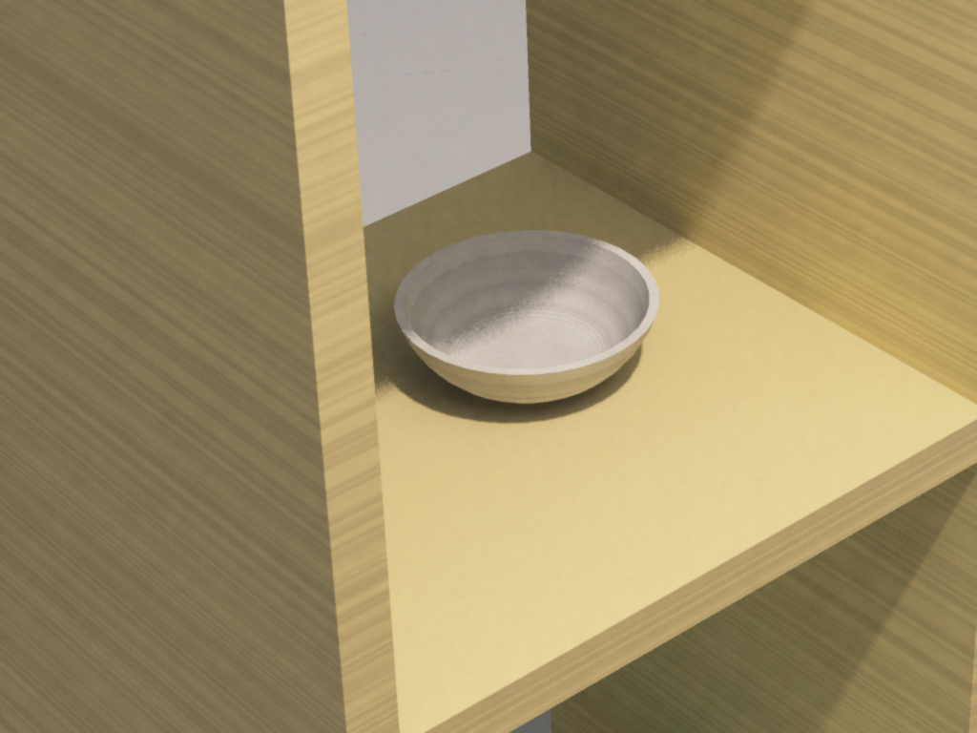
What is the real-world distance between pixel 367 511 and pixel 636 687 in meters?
0.399

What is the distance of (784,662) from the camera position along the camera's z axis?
1.027 m

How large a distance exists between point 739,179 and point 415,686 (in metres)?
0.227

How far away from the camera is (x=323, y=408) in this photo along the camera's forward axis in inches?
27.73

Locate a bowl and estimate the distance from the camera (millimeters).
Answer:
[527, 313], 934 millimeters

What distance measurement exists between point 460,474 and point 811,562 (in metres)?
0.168

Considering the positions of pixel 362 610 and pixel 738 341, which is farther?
pixel 738 341

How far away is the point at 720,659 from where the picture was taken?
1058 millimetres

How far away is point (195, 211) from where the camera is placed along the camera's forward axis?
714mm

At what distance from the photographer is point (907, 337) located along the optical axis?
906 millimetres

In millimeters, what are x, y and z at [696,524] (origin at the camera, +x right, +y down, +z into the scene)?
(59, 45, 850)

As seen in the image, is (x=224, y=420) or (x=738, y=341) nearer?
(x=224, y=420)

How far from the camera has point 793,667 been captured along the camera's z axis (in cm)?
102.4

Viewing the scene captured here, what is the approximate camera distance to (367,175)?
1.598 metres

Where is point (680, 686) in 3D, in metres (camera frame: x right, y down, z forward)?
(0.070, 0.116, 1.086)

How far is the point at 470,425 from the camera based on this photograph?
894 millimetres

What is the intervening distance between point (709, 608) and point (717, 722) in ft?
0.803

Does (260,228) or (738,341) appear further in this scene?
(738,341)
